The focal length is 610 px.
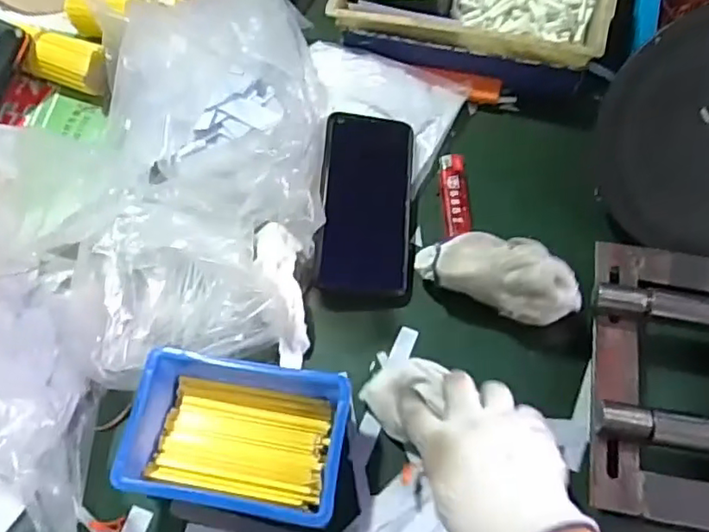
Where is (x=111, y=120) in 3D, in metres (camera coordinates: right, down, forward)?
(-0.229, -0.137, 0.571)

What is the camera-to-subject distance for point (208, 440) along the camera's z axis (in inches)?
17.38

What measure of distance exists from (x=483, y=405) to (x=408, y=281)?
0.440 feet

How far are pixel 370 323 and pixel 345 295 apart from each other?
31mm

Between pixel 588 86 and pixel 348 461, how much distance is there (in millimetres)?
389

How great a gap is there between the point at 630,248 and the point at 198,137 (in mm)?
377

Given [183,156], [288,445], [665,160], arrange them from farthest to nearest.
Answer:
[183,156], [665,160], [288,445]

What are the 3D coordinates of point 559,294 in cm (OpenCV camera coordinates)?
(14.5, 2.0, 43.7)

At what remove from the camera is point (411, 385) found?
1.454ft

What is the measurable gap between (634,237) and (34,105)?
58.5 centimetres

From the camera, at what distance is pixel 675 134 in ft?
1.564

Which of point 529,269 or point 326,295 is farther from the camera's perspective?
point 326,295

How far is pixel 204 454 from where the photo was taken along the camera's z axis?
0.435 m

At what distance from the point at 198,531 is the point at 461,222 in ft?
1.032

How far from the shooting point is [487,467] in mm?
351

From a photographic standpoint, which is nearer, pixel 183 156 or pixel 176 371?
pixel 176 371

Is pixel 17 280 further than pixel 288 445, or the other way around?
pixel 17 280

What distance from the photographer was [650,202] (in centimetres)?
48.9

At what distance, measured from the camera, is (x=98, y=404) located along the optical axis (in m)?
0.454

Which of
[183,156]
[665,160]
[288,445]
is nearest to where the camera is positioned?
[288,445]

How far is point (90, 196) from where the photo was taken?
21.89 inches

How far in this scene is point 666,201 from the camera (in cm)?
48.6

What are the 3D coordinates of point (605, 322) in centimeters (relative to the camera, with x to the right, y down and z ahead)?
(18.6, 4.2, 45.8)
